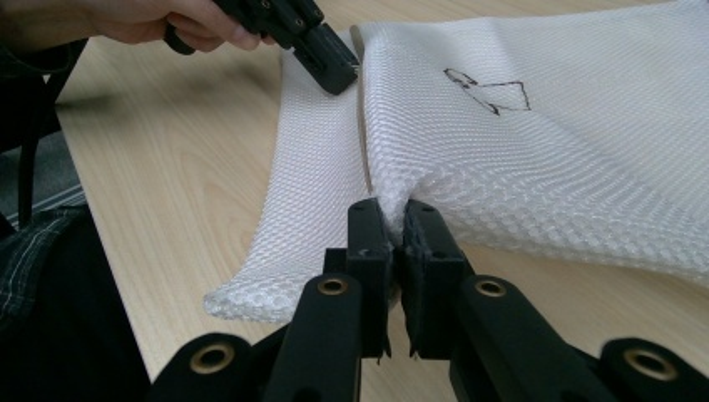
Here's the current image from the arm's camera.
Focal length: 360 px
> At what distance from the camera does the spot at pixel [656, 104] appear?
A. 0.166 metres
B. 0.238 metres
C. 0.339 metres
B
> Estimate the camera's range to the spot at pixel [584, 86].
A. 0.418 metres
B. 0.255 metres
B
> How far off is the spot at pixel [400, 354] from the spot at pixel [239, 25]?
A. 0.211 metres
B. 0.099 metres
A
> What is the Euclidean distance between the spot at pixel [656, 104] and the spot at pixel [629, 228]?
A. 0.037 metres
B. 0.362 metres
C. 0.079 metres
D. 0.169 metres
D
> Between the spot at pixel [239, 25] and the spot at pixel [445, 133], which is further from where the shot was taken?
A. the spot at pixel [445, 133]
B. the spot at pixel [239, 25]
B
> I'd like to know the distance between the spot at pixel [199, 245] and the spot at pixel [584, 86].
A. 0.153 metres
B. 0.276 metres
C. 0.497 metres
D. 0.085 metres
B
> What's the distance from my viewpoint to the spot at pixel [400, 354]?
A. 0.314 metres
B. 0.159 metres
B
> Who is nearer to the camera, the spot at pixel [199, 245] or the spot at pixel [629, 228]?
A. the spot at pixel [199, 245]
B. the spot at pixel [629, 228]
B
